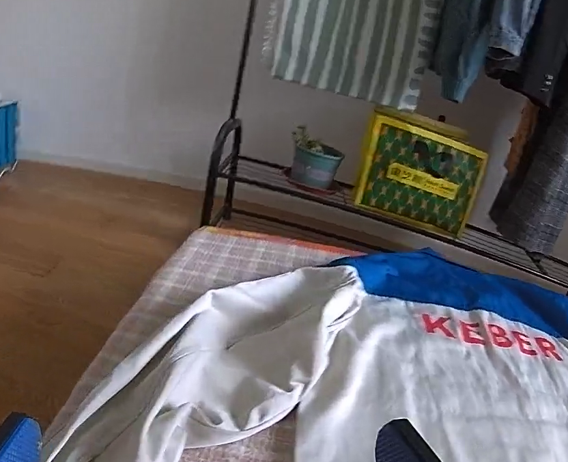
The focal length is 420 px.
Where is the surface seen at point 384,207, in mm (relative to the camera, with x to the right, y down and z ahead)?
(289, -73, 1180)

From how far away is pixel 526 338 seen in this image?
0.578 m

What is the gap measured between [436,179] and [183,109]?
3.161 ft

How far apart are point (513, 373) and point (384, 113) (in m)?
0.843

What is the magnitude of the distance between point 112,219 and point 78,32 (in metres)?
0.859

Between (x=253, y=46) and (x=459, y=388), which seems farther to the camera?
(x=253, y=46)

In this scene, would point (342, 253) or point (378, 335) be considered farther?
point (342, 253)

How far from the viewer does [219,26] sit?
141.6cm

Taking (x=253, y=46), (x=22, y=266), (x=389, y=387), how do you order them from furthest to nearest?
(x=253, y=46) > (x=22, y=266) > (x=389, y=387)

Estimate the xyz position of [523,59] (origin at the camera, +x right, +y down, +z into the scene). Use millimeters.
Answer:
(604, -438, 851)

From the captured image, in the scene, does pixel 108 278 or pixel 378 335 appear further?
pixel 108 278

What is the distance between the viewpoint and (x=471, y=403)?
0.421m

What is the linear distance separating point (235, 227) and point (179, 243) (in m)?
0.219

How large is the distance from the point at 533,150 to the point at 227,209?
1.019 meters

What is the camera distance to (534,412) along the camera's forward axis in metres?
0.421

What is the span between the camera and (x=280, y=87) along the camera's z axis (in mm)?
1405

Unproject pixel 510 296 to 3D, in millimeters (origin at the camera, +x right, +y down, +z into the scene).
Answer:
(419, 98, 680)

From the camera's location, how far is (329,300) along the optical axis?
1.533 feet

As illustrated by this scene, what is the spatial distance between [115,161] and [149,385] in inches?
59.65

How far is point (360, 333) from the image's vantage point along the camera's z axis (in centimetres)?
49.4

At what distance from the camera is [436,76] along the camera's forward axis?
1250mm

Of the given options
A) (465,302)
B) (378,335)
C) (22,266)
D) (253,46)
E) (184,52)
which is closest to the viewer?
(378,335)

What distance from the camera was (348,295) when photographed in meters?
0.496
